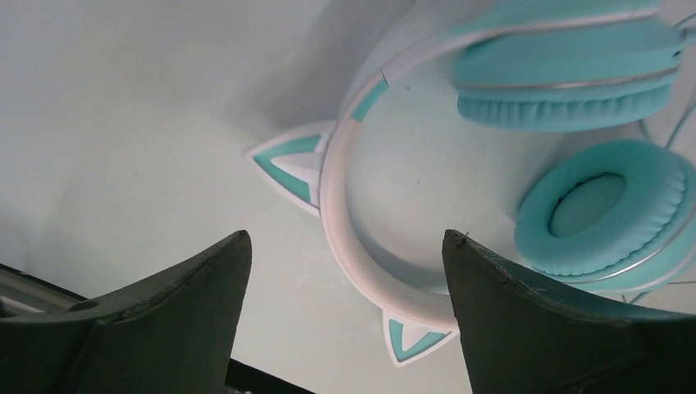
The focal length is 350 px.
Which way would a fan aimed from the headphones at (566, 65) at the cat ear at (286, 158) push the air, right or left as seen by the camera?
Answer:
Left.
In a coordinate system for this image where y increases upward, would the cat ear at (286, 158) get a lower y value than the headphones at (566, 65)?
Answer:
Yes.
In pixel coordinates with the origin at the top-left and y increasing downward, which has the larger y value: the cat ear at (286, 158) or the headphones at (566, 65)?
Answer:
The cat ear.
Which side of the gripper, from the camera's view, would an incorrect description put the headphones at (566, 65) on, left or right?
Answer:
Left.
